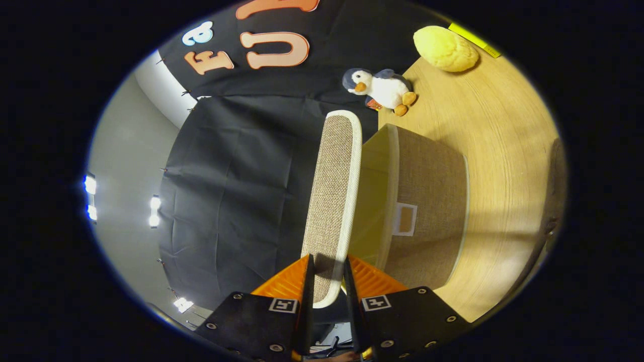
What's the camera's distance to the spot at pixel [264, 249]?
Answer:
around 80.8 centimeters
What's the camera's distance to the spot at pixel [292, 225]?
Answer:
around 84.7 centimeters
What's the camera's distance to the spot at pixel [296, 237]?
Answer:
around 84.1 centimeters
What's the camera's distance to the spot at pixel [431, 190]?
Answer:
around 18.4 centimeters
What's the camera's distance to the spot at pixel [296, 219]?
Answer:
around 85.4 centimeters
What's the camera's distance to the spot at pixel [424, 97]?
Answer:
around 33.7 centimeters
